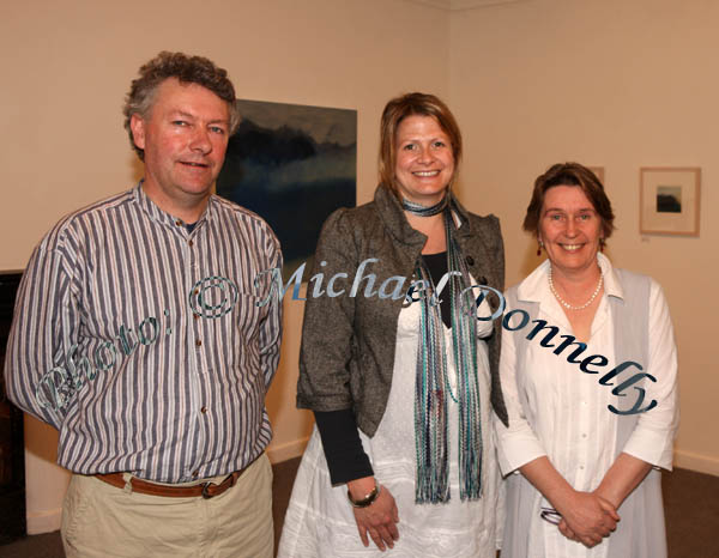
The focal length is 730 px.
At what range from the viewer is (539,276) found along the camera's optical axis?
2.10 m

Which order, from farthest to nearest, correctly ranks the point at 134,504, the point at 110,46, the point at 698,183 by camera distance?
the point at 698,183 → the point at 110,46 → the point at 134,504

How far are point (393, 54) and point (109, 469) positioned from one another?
385 cm

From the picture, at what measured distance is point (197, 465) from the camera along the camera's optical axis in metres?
1.83

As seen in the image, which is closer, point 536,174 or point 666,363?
point 666,363

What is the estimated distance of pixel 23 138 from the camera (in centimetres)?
324

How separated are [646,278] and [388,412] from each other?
81 centimetres

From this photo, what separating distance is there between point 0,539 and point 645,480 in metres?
2.87

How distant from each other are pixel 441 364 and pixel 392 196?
471 mm

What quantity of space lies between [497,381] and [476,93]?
368 centimetres

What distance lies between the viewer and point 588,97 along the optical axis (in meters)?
4.66

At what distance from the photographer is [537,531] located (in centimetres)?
202

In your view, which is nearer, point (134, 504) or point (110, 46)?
point (134, 504)

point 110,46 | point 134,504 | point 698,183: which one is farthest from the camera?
point 698,183

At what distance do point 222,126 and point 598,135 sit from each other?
3357mm

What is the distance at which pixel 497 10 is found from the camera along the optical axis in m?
5.11

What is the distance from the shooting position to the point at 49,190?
11.0 ft

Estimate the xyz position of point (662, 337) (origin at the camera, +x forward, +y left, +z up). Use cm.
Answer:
(193, -80, -15)

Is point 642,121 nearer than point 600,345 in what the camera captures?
No

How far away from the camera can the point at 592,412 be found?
1.94 meters

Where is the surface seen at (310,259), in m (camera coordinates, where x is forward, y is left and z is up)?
(4.43, 0.30, 0.12)

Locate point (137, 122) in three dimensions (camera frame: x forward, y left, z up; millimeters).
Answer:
(1907, 583, 410)

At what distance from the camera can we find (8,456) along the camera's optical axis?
3297 millimetres
